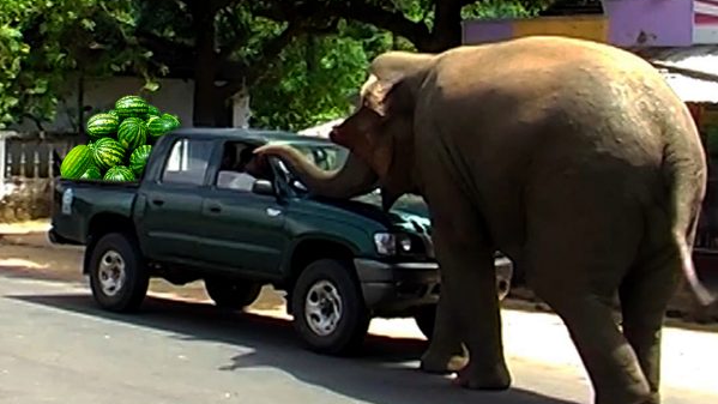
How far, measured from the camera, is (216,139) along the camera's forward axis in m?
13.0

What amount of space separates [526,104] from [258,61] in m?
19.2

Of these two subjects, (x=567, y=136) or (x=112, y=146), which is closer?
(x=567, y=136)

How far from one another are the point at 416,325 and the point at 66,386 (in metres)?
4.48

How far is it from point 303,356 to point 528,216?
2.83m

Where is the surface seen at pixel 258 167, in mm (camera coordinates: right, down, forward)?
(-917, -317, 12411)

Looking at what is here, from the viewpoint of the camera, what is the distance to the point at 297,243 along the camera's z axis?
38.4 feet

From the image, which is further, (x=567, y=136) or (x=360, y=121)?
(x=360, y=121)

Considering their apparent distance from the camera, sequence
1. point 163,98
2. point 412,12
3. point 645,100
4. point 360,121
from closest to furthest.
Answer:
point 645,100 → point 360,121 → point 412,12 → point 163,98

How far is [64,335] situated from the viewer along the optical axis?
12076mm

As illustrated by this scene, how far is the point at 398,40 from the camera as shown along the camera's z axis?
31.1 metres

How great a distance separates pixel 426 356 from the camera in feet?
36.1

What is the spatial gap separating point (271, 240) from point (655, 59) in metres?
5.96

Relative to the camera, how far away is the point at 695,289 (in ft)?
29.4

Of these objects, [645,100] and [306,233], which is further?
[306,233]

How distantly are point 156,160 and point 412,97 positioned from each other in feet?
12.3

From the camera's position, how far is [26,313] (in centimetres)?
1350

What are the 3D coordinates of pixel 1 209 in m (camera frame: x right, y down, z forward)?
(-6.82, 0.14, 26.06)

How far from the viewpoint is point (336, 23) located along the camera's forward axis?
24030 mm

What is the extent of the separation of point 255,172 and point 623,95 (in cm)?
433

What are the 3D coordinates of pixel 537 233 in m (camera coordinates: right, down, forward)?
(1.23, 0.21, 9.36)

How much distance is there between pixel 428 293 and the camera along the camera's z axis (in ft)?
36.9

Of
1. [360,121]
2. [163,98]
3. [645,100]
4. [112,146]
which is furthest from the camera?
[163,98]
